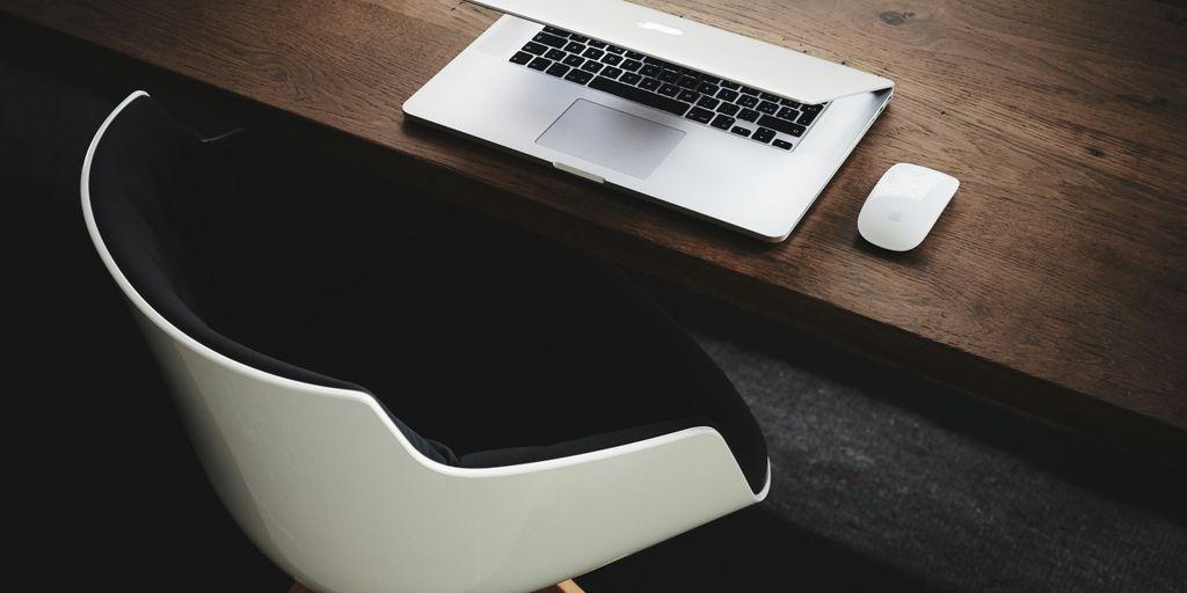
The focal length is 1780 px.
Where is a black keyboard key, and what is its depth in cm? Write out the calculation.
Location: (639, 95)
Opposite edges: (591, 82), (687, 108)
Size in pixels = sqrt((687 - 591)**2 + (108 - 82)**2) = 99 px
Actual size ~ 8.6 cm
Depth = focal length * actual size / size in pixels = 1780 * 8.6 / 99 = 154.6 cm
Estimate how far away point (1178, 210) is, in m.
1.46
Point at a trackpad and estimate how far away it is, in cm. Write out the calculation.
Location: (611, 138)
Opposite edges: (548, 127), (675, 147)
Size in pixels = sqrt((675 - 548)**2 + (147 - 127)**2) = 129 px
Actual size ~ 10.7 cm
Depth = focal length * actual size / size in pixels = 1780 * 10.7 / 129 = 147.6 cm
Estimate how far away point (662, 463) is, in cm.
138.9
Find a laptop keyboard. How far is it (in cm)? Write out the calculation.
Location: (670, 88)
Opposite edges: (525, 45), (809, 129)
Size in pixels = sqrt((809 - 525)**2 + (129 - 45)**2) = 296 px
Actual size ~ 25.7 cm
Depth = focal length * actual size / size in pixels = 1780 * 25.7 / 296 = 154.5 cm
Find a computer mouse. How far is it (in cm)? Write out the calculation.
Location: (904, 206)
Opposite edges: (866, 240), (945, 174)
Size in pixels = sqrt((945 - 866)**2 + (240 - 174)**2) = 103 px
Actual size ~ 8.2 cm
Depth = focal length * actual size / size in pixels = 1780 * 8.2 / 103 = 141.7 cm
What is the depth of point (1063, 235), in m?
1.44
